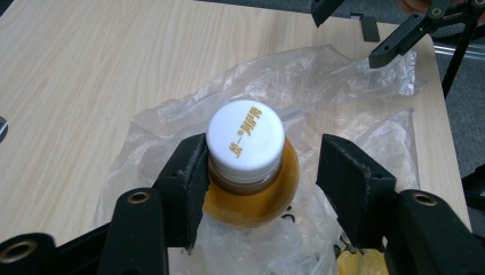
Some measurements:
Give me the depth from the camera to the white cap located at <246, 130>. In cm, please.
It's roughly 8.2 cm from the lens.

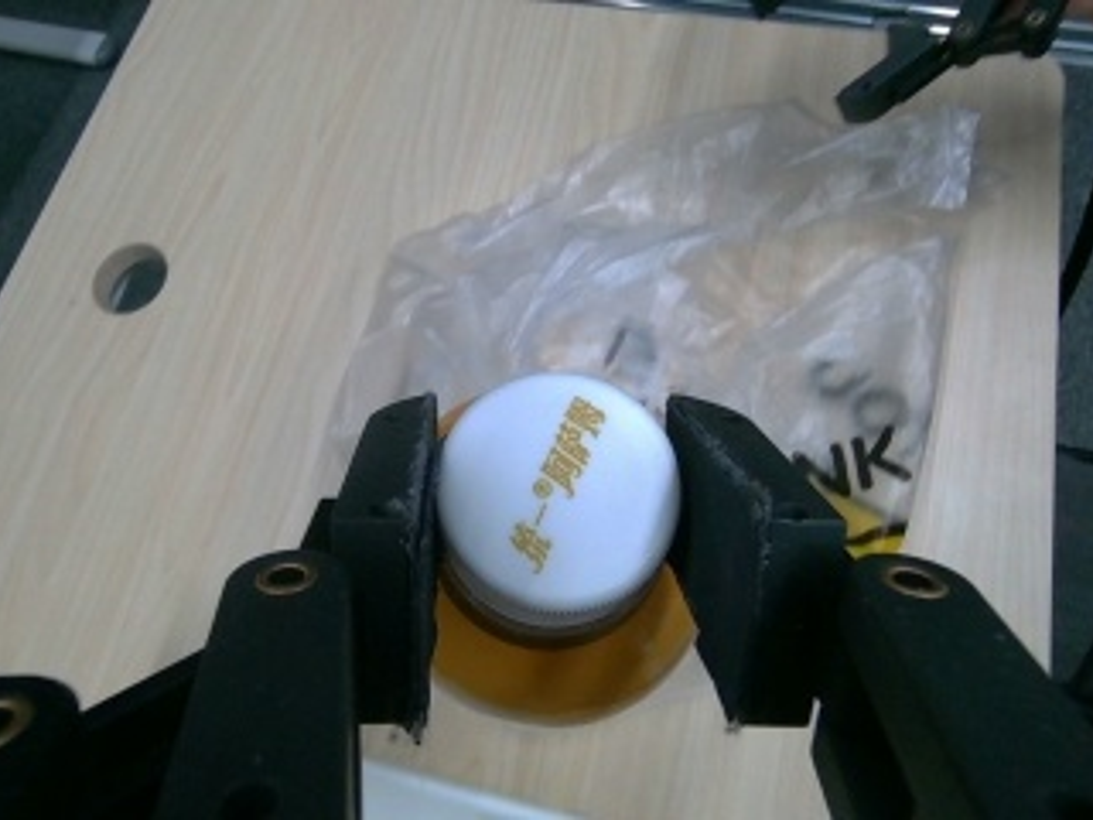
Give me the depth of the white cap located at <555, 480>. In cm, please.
It's roughly 8.8 cm from the lens.

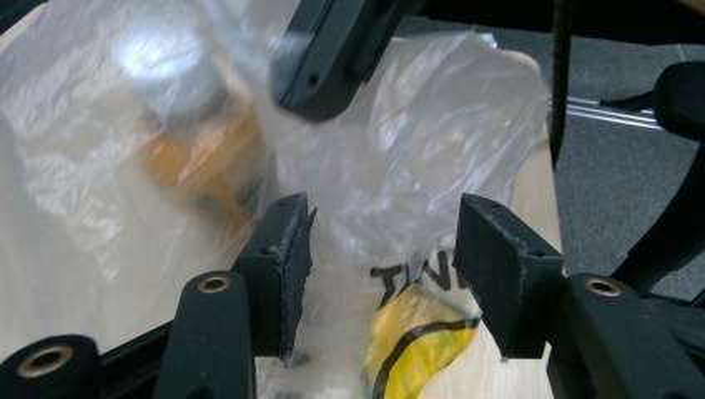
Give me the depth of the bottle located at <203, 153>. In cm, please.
It's roughly 14.5 cm from the lens.

